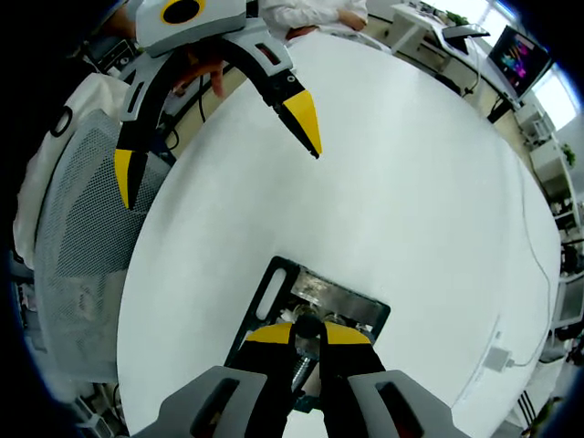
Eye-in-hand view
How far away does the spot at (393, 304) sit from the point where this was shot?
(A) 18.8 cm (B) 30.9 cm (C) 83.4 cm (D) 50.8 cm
A
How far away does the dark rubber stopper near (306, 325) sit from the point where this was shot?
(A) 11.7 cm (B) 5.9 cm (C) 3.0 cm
A
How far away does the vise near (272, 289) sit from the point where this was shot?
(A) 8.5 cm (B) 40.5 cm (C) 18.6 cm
C
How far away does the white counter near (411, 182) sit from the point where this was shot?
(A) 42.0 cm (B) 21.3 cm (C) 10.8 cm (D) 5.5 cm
B
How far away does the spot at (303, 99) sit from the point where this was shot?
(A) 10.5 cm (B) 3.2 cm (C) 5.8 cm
A
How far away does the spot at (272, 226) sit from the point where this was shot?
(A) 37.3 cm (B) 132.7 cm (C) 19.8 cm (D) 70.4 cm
C
